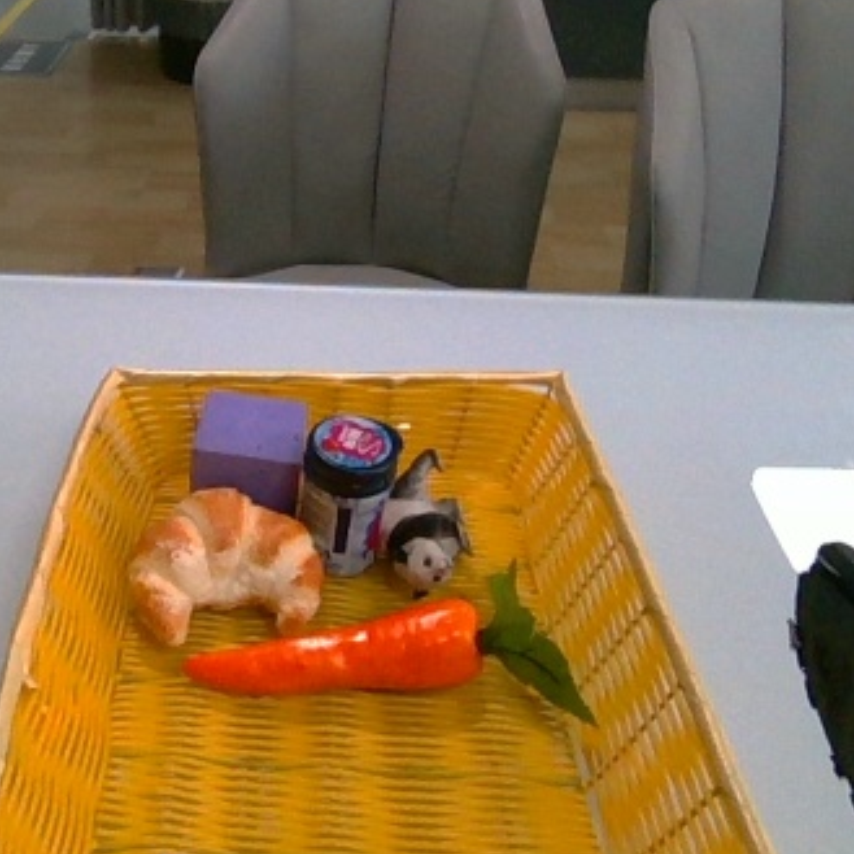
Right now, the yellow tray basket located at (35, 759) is 34.4cm from the gripper tips.
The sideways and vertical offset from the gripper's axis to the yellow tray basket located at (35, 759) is 10.3cm left and 26.7cm down.
